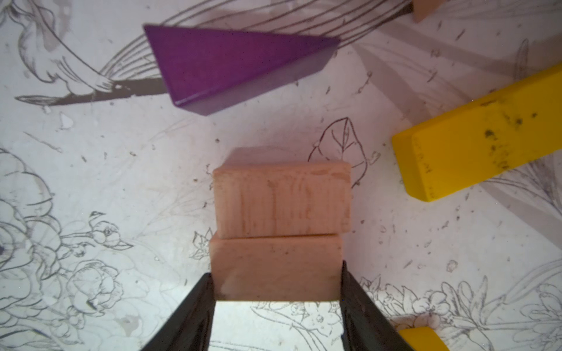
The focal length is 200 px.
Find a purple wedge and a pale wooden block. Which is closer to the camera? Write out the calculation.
Purple wedge: pixel (231, 60), depth ≈ 6.4 cm
Pale wooden block: pixel (274, 258), depth ≈ 8.8 cm
Depths: 6.4 < 8.8
Closer to the camera: purple wedge
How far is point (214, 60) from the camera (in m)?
0.063
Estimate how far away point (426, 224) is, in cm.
10.3
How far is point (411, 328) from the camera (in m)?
0.111
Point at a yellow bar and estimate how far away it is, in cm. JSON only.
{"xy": [474, 142], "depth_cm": 8.3}
